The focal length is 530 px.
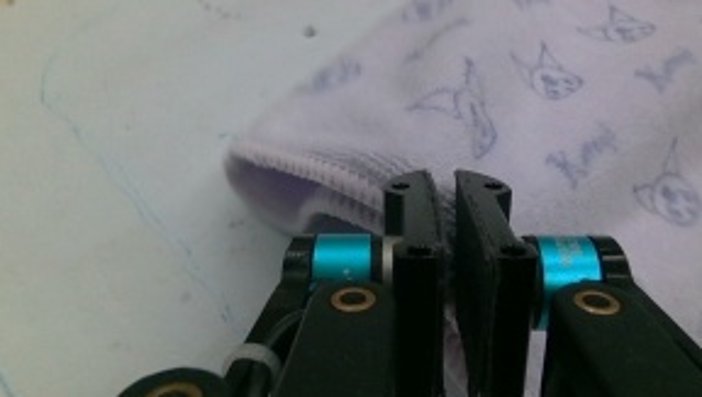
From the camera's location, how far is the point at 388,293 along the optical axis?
74 millimetres

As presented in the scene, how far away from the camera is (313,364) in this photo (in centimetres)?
6.1

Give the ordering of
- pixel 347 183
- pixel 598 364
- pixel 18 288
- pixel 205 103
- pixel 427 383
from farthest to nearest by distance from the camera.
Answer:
1. pixel 205 103
2. pixel 18 288
3. pixel 347 183
4. pixel 427 383
5. pixel 598 364

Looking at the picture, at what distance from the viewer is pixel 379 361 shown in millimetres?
61

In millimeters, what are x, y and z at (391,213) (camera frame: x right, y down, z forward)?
(8, 3, 107)

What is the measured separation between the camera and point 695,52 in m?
0.188

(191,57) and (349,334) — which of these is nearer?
(349,334)

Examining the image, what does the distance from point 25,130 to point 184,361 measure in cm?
10.4

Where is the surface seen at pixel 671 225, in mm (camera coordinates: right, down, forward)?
(102, 9, 160)

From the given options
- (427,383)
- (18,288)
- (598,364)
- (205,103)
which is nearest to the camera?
(598,364)

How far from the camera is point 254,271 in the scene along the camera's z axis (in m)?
0.160

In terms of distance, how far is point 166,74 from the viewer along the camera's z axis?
0.665 feet

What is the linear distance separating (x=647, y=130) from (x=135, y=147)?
0.568 feet

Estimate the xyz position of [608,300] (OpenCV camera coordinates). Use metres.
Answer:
(0.036, 0.014, 0.071)

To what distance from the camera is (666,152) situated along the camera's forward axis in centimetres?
16.9

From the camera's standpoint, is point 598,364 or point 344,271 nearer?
point 598,364

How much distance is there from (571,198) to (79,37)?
7.60 inches

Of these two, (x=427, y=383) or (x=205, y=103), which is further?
(x=205, y=103)

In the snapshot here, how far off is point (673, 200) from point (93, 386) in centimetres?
18.0

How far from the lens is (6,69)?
20.5 cm

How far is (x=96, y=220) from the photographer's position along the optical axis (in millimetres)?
170

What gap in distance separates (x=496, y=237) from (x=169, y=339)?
0.340 ft

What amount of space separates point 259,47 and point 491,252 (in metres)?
0.156
